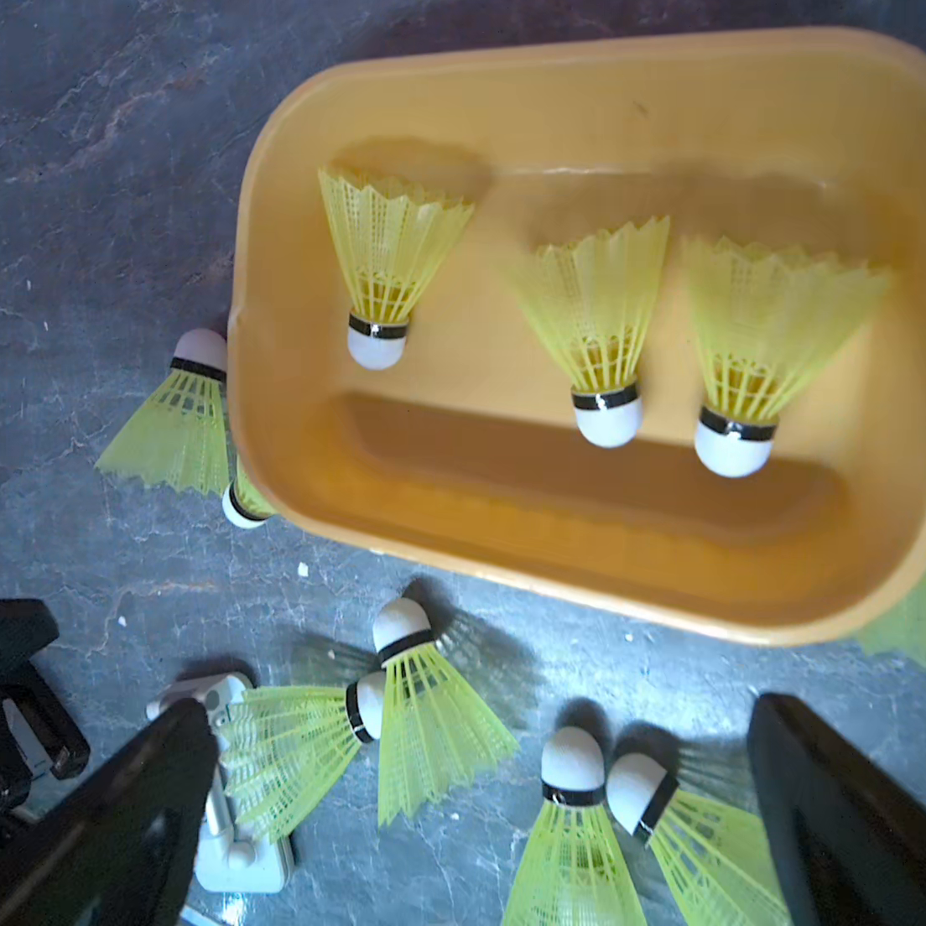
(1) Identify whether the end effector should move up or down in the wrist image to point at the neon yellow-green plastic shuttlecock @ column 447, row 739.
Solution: down
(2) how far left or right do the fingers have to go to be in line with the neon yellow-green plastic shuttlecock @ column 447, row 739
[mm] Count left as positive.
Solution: +14
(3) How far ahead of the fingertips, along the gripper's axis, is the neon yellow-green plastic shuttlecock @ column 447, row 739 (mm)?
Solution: 87
